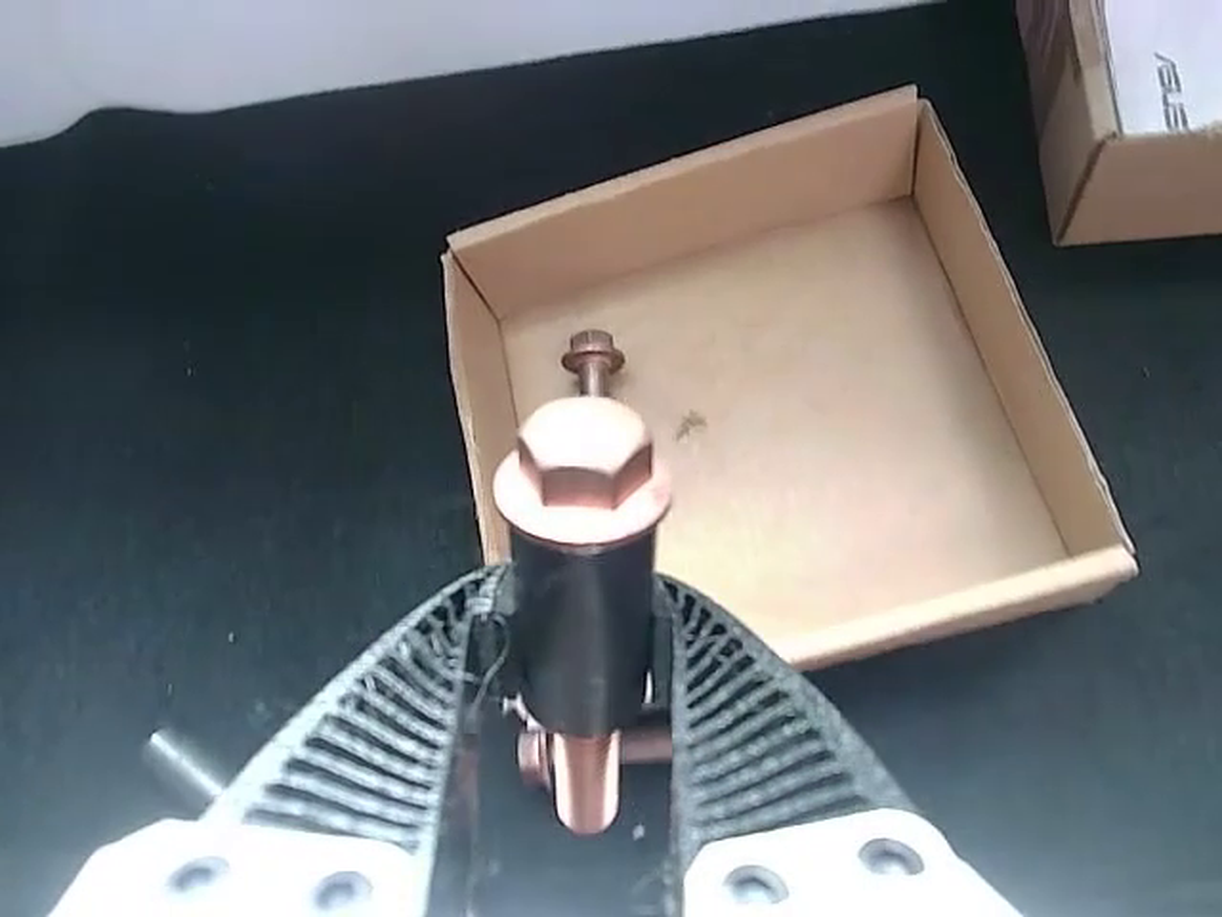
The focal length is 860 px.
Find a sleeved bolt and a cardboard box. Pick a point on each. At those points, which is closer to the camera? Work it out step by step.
Sleeved bolt: at (583, 480), depth ≈ 10.7 cm
Cardboard box: at (841, 402), depth ≈ 26.9 cm
Depths: 10.7 < 26.9
Answer: sleeved bolt
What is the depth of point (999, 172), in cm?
28.6
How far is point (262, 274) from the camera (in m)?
0.34
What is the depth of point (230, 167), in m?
0.36
